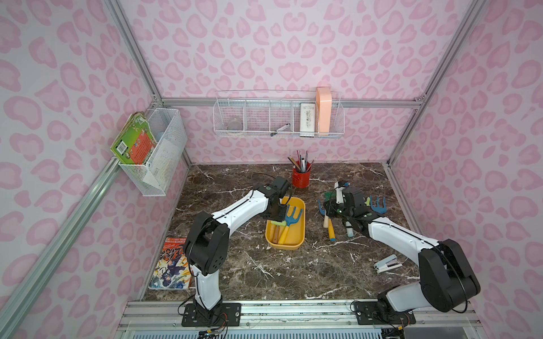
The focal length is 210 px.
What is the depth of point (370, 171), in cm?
118.9
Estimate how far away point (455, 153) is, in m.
0.840
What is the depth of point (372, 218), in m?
0.647
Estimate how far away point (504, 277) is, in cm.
65.8
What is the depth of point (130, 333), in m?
0.721
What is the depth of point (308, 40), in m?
0.809
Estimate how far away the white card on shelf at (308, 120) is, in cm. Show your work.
Opposite edges: (308, 103), (308, 136)
Real span ≈ 15.1 cm
Apparent span = 136 − 103 = 33 px
Depth = focal length × real span / apparent span = 210 × 15.1 / 33 = 96.1 cm
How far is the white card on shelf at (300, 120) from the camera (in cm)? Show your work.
Opposite edges: (300, 103), (300, 136)
Real span ≈ 14.5 cm
Apparent span = 136 − 103 = 33 px
Depth = focal length × real span / apparent span = 210 × 14.5 / 33 = 92.3 cm
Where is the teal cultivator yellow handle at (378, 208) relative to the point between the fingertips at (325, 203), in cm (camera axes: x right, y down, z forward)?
28.9, 4.0, 12.4
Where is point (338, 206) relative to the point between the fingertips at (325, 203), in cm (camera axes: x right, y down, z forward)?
2.6, -0.2, -11.1
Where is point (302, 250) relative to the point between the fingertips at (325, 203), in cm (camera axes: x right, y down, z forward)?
-10.0, 20.1, -0.9
